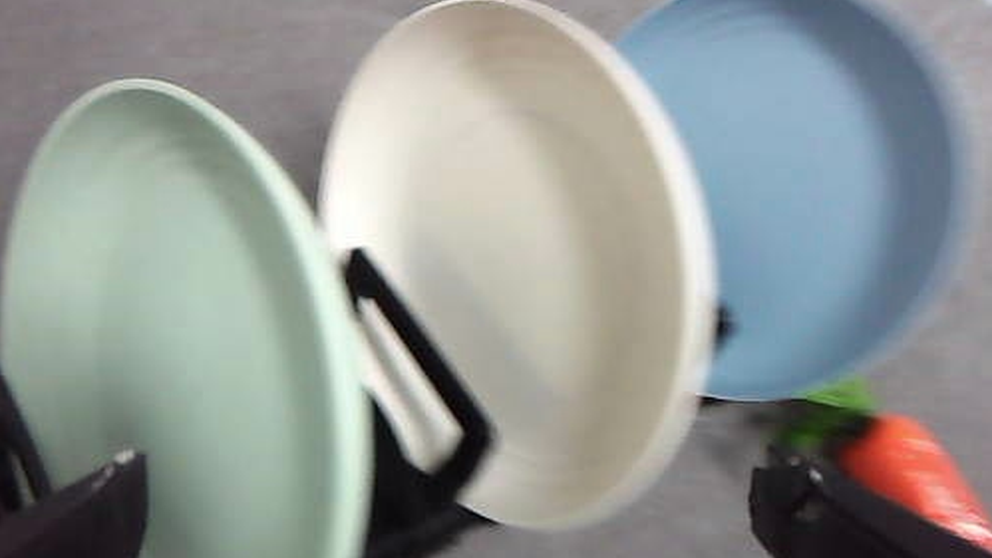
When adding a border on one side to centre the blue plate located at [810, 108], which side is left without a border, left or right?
left
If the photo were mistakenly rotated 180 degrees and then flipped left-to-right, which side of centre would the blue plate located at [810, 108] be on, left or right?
right
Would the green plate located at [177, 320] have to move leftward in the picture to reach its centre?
no
